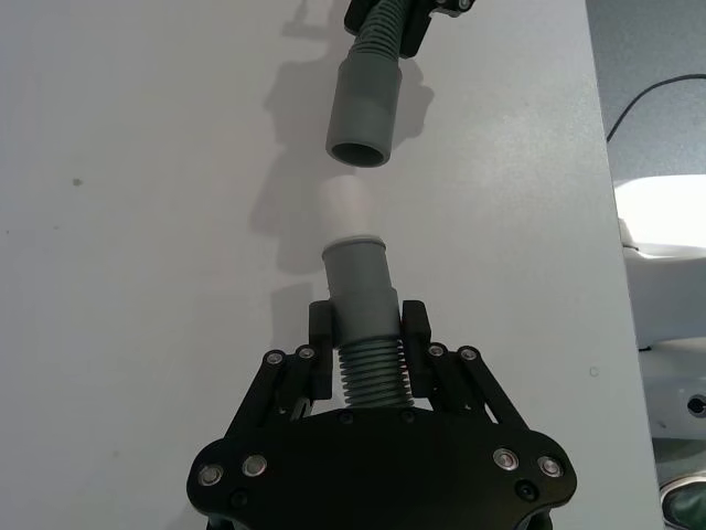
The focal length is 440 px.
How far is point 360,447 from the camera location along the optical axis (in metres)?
0.099

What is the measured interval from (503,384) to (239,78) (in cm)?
24.8

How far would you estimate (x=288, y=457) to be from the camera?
0.098 metres

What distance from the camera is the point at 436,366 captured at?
0.142 m

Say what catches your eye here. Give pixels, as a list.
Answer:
- short white spigot (351,205)

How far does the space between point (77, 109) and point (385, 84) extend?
20.9 cm

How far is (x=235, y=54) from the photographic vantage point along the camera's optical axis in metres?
0.279

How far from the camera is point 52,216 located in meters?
0.264

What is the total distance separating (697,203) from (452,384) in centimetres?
120.7

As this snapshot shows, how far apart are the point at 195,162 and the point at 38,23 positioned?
146mm

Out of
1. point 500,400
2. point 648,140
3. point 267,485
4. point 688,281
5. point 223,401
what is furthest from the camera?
point 648,140

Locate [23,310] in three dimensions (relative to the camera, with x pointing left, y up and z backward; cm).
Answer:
(19.6, -2.6, -25.7)

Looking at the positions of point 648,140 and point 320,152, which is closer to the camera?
point 320,152

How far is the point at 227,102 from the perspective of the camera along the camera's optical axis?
0.901ft

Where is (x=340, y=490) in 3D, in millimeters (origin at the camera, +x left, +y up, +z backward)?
(2, -46, -89)

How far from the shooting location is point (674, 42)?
1.272 metres

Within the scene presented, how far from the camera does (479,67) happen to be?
0.277m

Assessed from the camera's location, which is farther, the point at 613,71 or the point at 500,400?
the point at 613,71
